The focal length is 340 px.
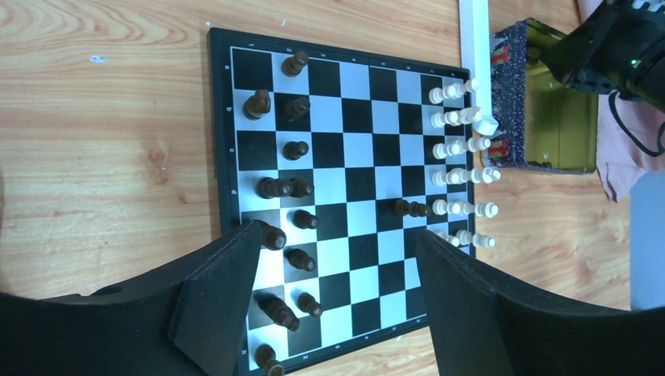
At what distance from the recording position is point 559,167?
0.491 m

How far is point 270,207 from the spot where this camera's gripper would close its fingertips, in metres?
0.134

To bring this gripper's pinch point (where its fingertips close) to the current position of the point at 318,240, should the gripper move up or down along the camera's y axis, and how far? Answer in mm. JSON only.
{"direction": "down", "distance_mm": 24}

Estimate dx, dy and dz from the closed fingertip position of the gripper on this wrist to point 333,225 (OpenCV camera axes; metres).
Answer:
(-0.004, 0.011, 0.151)

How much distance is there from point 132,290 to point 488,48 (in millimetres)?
436

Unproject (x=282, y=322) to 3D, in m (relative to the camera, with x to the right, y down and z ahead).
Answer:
(-0.040, 0.094, 0.242)

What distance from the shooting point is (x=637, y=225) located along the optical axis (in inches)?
26.83

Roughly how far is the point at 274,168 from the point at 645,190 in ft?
2.539

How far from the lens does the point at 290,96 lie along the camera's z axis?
280 mm

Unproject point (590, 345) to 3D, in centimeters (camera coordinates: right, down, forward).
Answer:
(3.6, 2.2, 4.8)

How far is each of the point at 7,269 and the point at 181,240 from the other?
0.326 feet

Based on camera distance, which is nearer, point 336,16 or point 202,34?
point 202,34

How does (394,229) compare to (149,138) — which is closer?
(149,138)

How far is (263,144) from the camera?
26.9 centimetres

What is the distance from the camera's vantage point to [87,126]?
0.744 feet

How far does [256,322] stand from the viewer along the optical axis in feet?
0.881

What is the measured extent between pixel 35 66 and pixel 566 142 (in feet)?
1.943

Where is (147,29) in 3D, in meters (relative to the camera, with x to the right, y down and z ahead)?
(-0.139, -0.118, 0.243)

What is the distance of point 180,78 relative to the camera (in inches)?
10.02

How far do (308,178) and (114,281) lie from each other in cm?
16.1

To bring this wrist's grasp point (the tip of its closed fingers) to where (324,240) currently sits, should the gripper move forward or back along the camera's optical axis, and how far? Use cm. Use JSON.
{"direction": "forward", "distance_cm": 14.7}

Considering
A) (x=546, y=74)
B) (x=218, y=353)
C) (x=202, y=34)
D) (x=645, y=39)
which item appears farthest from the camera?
(x=546, y=74)

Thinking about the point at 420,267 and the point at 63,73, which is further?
the point at 63,73

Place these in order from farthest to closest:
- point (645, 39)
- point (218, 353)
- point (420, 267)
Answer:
point (645, 39), point (420, 267), point (218, 353)

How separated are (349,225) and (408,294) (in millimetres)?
103

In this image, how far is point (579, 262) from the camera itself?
539 millimetres

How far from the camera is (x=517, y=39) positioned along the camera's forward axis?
383mm
